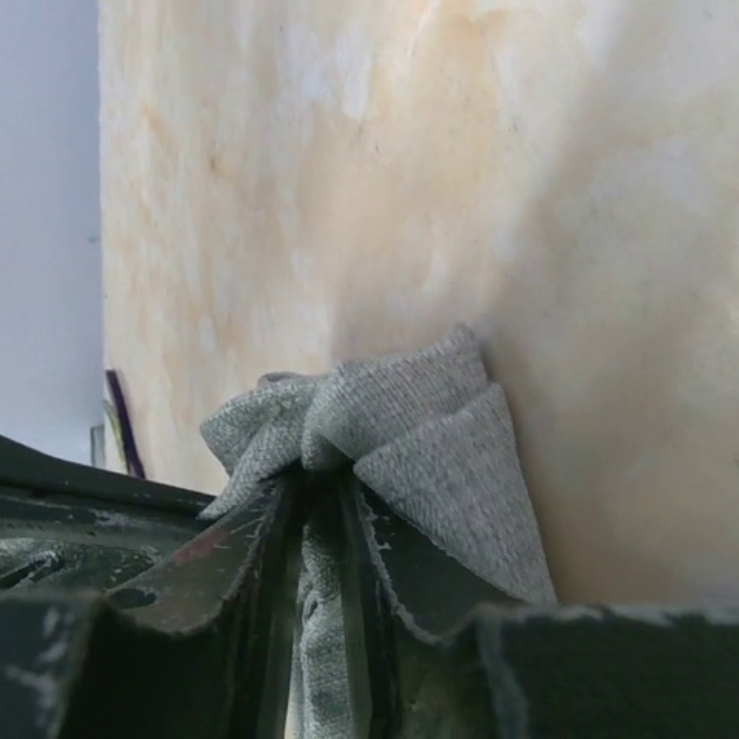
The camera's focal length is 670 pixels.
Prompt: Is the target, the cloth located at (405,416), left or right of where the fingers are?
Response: Right.

